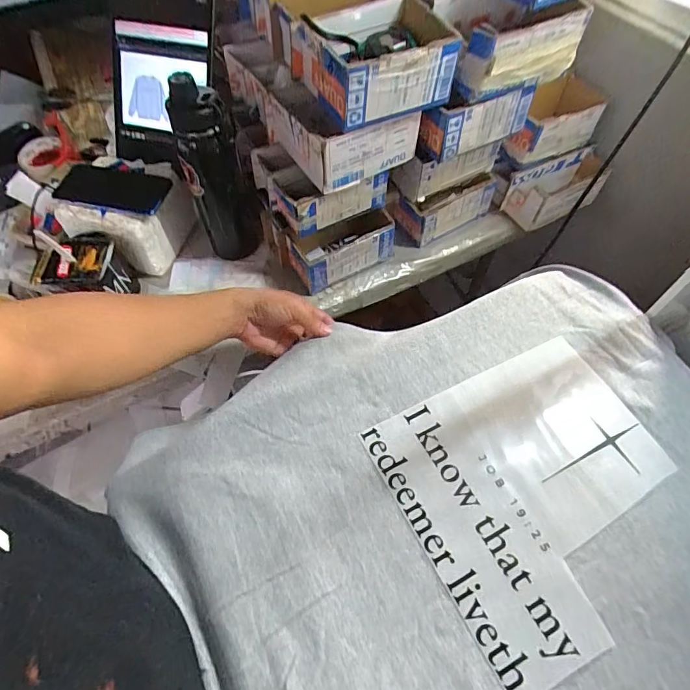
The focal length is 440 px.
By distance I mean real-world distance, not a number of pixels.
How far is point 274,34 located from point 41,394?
51.6cm

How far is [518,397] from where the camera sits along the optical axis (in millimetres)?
468

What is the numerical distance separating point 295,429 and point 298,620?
16.6 cm

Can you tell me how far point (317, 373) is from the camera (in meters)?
0.484

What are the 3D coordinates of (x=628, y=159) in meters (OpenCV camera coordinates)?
(0.447, -0.293, 0.701)

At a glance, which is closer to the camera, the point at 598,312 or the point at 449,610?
the point at 449,610

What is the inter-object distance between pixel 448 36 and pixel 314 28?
153 millimetres

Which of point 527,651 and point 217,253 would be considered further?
point 217,253

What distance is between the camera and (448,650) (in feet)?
1.170

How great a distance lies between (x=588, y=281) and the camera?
54.9 cm

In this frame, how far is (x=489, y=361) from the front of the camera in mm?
490

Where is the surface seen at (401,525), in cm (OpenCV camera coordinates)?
(5.2, 16.5, 40.7)

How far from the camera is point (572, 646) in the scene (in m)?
0.355

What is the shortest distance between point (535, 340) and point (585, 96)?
0.479 m

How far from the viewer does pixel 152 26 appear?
64.3 cm

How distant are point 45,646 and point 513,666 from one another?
330 millimetres

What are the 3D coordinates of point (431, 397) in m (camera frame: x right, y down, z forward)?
(0.091, 0.055, 0.469)

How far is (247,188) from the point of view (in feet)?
2.379

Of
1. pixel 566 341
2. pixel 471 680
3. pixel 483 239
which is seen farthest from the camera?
pixel 483 239

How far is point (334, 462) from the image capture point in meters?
0.437

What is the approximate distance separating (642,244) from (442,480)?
653 millimetres

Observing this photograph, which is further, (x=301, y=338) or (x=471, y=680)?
(x=301, y=338)

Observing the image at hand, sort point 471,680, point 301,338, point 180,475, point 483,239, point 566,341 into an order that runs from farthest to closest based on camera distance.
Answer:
point 483,239, point 301,338, point 566,341, point 180,475, point 471,680
